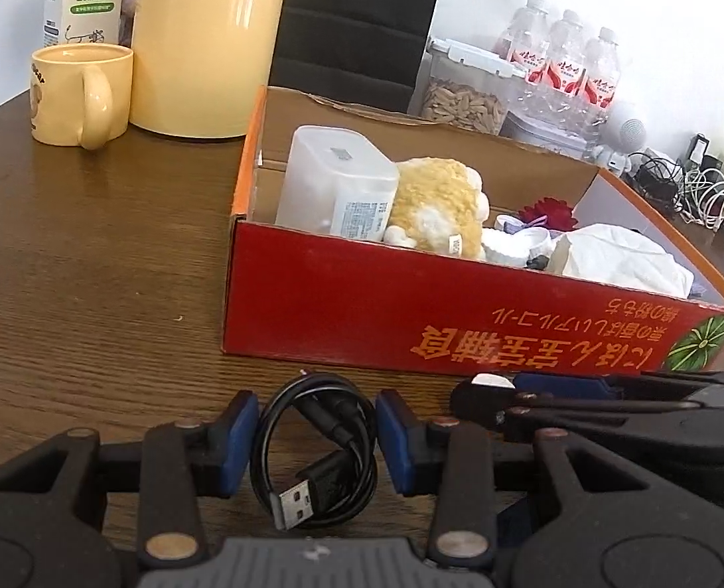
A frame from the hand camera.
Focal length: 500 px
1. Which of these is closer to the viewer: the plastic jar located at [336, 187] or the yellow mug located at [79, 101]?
the plastic jar
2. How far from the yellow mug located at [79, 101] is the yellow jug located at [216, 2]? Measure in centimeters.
14.1 centimeters
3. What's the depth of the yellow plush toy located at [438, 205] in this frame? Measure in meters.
0.244 meters
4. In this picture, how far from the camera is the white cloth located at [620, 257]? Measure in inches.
11.7 inches
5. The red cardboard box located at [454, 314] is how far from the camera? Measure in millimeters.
218 millimeters
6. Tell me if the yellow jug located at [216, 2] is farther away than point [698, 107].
no
